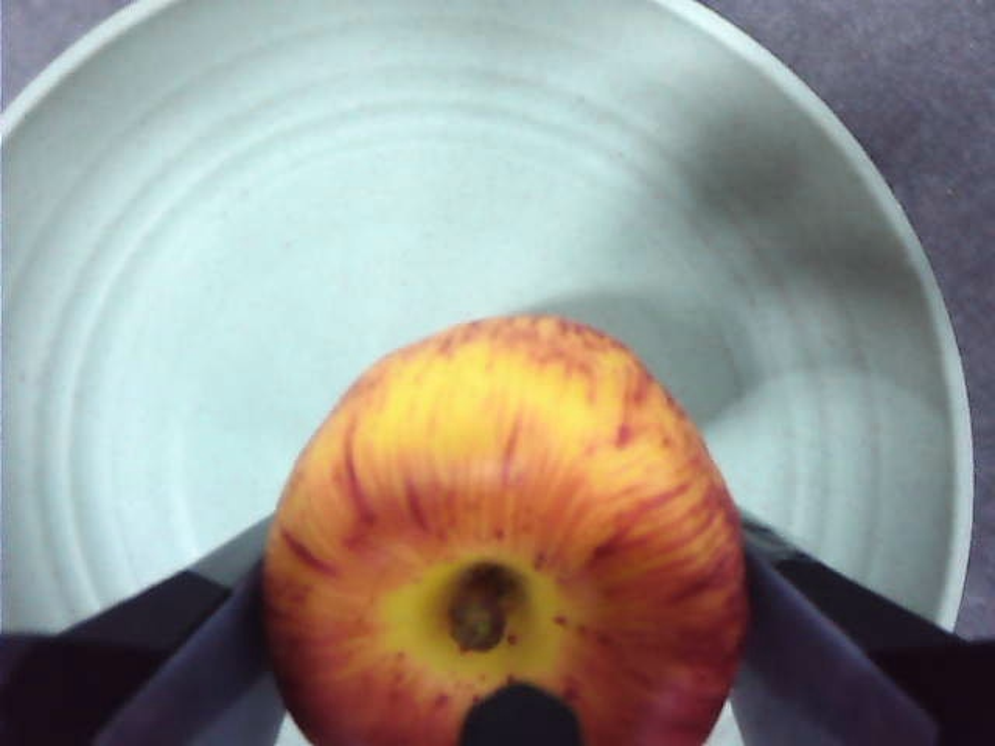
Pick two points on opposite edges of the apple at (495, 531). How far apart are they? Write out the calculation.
Actual size ≈ 6.1 cm
Endpoints: (269, 531), (739, 531)
Size in pixels = 739 − 269 = 470 px
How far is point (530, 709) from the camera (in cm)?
7.1
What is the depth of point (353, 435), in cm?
8.7
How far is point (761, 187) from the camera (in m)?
0.138
